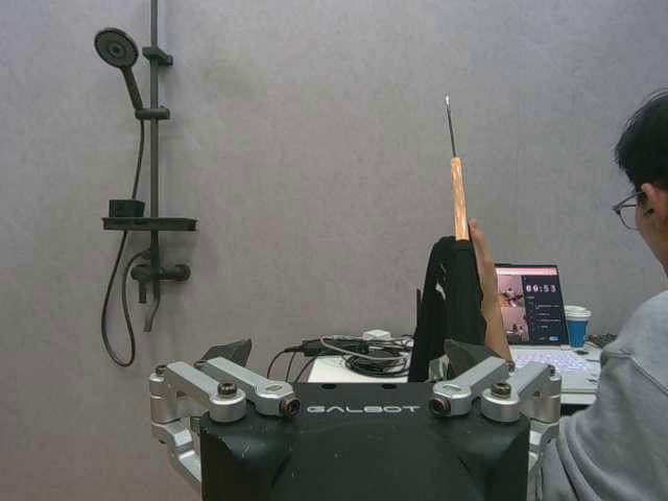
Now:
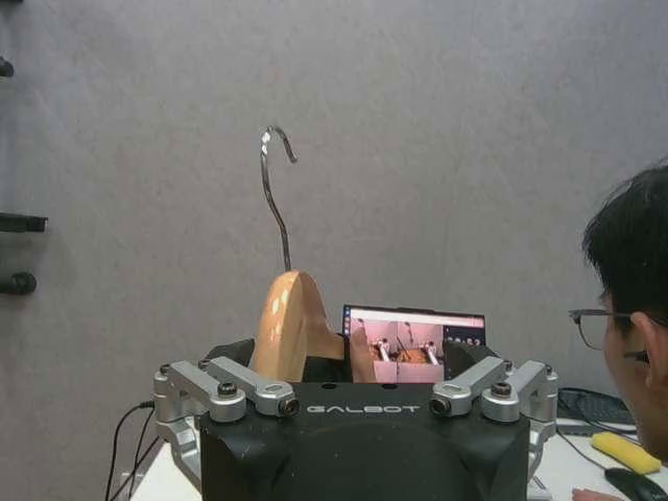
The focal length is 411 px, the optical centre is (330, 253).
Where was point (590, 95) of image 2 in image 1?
[637, 68]
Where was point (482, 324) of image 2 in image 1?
[556, 272]
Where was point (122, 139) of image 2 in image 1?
[247, 155]
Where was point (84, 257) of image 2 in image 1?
[223, 248]
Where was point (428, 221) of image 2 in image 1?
[498, 194]
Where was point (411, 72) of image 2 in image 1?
[471, 73]
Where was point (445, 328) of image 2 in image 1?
[523, 277]
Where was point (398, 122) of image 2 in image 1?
[464, 115]
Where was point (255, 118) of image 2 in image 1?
[346, 126]
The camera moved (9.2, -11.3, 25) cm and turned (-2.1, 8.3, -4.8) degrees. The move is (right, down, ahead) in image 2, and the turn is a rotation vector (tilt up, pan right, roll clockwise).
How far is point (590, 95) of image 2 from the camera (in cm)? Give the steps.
Same point in image 1: (637, 68)
Lens distortion: small
Without the rotation = (637, 68) rotated by (2.1, -8.3, 4.8) degrees = (570, 90)
Parallax in x = 570 - 590 = -20 px
Pixels from centre = 570 - 330 = 240 px
Depth = (focal length × move right - pixels from centre × move ahead) / parallax = (411 × 9.2 - 240 × 25) / (-20) = (3781.2 - 6000) / (-20) = -2218.8 / (-20) = 110.9 cm
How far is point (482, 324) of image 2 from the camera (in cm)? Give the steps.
Same point in image 1: (556, 272)
Lens distortion: small
Without the rotation = (556, 272) rotated by (2.1, -8.3, 4.8) degrees = (482, 271)
Parallax in y = 271 - 324 = -53 px
Pixels from centre = 271 - 253 = 18 px
Depth = (focal length × move down - pixels from centre × move ahead) / parallax = (411 × (-11.3) - 18 × 25) / (-53) = (-4644.3 - 450) / (-53) = -5094.3 / (-53) = 96.1 cm
